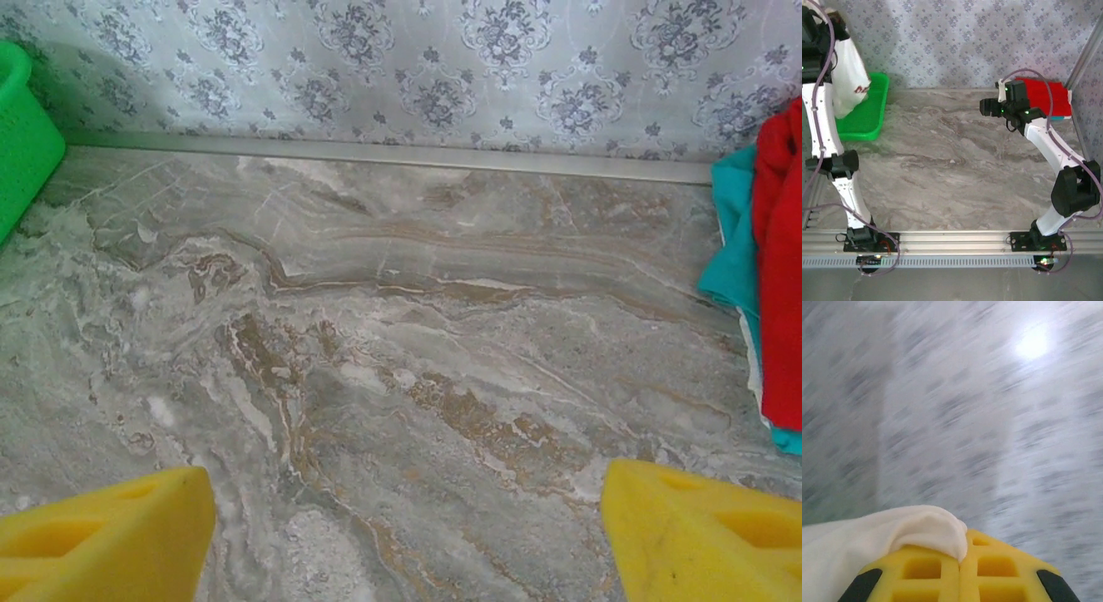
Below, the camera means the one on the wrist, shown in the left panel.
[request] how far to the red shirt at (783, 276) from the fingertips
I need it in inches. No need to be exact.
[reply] 12 in
